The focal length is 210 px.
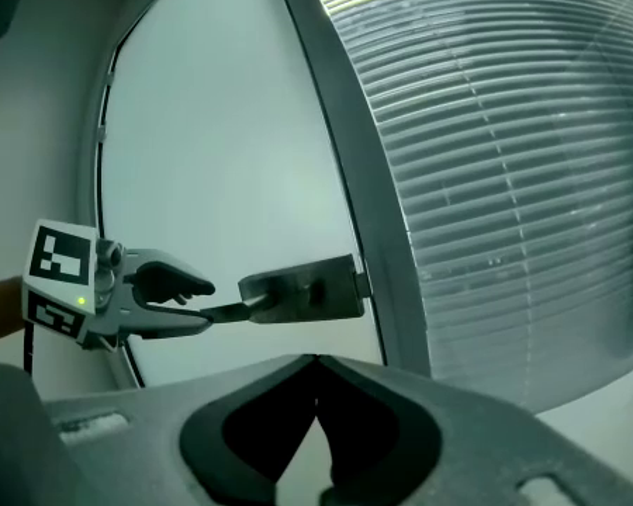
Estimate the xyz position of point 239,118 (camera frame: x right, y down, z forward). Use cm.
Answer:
(-13.6, -23.7, 32.2)

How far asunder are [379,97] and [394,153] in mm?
85

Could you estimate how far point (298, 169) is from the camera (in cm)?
29.4

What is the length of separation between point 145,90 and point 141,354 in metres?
0.852

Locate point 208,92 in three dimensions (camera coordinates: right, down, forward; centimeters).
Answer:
(-22.4, -33.3, 34.4)

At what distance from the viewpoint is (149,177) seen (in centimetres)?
43.3

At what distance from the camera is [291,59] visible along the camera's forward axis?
0.277 meters

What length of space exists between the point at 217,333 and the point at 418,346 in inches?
14.40

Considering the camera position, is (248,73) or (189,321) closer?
(189,321)

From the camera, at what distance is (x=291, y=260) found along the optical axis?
0.314m

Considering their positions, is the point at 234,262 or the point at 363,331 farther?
the point at 234,262

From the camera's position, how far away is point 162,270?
0.201 m

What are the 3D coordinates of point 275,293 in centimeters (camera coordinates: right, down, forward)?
(-5.4, 5.3, 27.3)

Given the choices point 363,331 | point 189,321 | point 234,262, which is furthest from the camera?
point 234,262

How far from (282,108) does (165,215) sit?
347 millimetres

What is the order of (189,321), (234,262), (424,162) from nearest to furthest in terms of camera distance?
(189,321) < (424,162) < (234,262)

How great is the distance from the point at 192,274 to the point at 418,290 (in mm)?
263

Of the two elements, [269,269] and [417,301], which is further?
[269,269]

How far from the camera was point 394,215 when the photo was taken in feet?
0.755

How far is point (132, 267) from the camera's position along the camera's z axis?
0.176 m

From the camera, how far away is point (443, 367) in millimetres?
238

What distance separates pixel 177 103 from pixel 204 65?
0.357ft

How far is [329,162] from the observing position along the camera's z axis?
0.907ft
